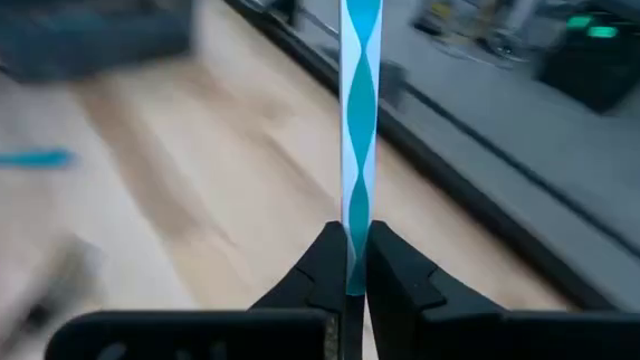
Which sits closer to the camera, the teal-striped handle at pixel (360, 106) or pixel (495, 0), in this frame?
teal-striped handle at pixel (360, 106)
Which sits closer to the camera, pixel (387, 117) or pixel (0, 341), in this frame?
pixel (0, 341)
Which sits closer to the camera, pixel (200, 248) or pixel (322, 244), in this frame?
pixel (322, 244)
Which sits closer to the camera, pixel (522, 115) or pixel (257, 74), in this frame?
pixel (257, 74)
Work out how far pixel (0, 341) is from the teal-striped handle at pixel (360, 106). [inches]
9.8
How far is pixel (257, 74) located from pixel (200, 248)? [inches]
8.8
